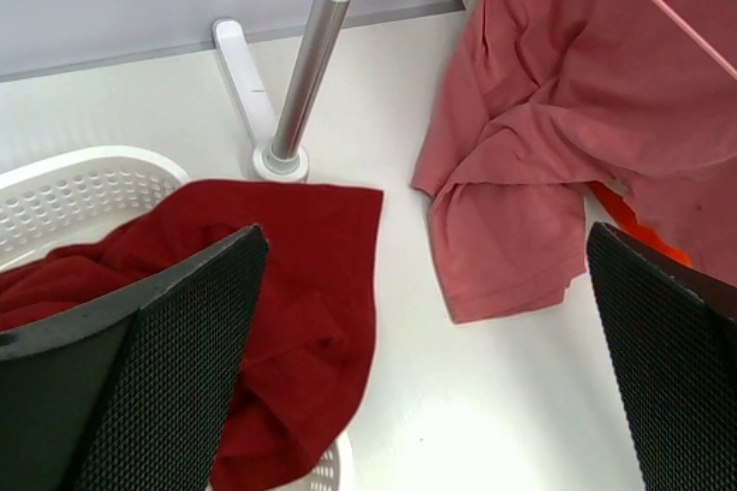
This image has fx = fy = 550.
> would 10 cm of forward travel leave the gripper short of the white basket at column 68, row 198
yes
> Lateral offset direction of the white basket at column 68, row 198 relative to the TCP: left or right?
I'm going with left.
